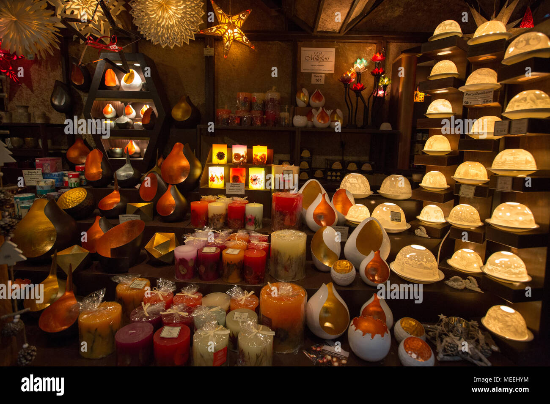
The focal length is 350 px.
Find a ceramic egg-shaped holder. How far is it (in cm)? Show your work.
Location: (327, 313)
Edges: (323, 283), (330, 339)
Apparent size = sqrt((330 - 323)^2 + (339 - 283)^2) = 56 px
Real size ≈ 12.8 cm
Distance = focal length * real size / apparent size = 350 * 12.8 / 56 = 80.0 cm
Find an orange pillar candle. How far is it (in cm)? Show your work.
Location: (284, 314)
Edges: (279, 282), (290, 353)
Apparent size = sqrt((290 - 279)^2 + (353 - 282)^2) = 72 px
Real size ≈ 15.6 cm
Distance = focal length * real size / apparent size = 350 * 15.6 / 72 = 75.8 cm
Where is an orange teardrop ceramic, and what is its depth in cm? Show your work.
Location: (175, 166)
Edges: (172, 184), (180, 143)
Apparent size = sqrt((180 - 172)^2 + (184 - 143)^2) = 42 px
Real size ≈ 14.8 cm
Distance = focal length * real size / apparent size = 350 * 14.8 / 42 = 123.3 cm
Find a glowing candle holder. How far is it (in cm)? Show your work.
Location: (506, 323)
Edges: (486, 313), (532, 336)
Apparent size = sqrt((532 - 486)^2 + (336 - 313)^2) = 51 px
Real size ≈ 11.8 cm
Distance = focal length * real size / apparent size = 350 * 11.8 / 51 = 81.0 cm
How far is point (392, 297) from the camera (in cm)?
89.7
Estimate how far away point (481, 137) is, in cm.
94.5
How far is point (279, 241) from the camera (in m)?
0.89
